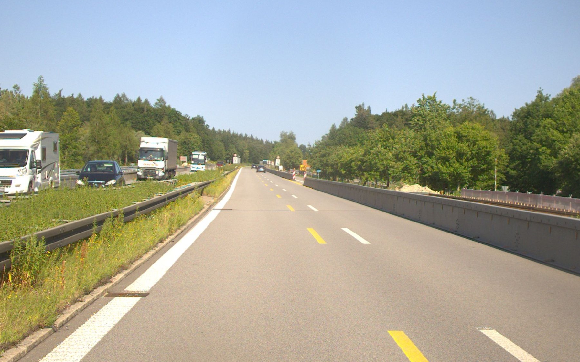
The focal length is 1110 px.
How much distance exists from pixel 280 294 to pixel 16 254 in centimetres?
346

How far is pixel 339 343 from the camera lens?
383 inches

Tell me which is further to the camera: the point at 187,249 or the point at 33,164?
the point at 33,164

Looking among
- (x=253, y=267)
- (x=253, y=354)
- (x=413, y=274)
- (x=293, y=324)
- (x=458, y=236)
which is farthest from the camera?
(x=458, y=236)

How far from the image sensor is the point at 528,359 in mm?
8938

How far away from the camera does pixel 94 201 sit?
18.5 meters

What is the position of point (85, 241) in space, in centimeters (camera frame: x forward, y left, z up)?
(1585, 292, -86)

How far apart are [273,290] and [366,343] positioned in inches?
173

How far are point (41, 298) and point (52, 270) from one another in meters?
1.67

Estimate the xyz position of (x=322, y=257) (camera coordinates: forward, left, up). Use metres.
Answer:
(19.04, -0.56, -1.31)

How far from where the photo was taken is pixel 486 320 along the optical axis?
36.9ft

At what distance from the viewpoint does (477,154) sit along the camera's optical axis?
6764cm

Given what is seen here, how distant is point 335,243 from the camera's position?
22373 millimetres

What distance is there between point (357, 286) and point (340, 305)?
2055mm

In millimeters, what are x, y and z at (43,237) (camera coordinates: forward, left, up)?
(11936, 2656, -610)

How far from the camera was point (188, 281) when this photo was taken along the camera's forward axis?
587 inches

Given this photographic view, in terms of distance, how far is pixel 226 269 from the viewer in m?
16.8

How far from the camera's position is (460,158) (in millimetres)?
68041

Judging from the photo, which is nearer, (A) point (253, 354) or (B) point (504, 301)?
(A) point (253, 354)

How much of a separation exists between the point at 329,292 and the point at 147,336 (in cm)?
408

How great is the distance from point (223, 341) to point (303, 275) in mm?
6100

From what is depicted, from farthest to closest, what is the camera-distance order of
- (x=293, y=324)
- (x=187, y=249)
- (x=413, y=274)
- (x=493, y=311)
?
(x=187, y=249) → (x=413, y=274) → (x=493, y=311) → (x=293, y=324)
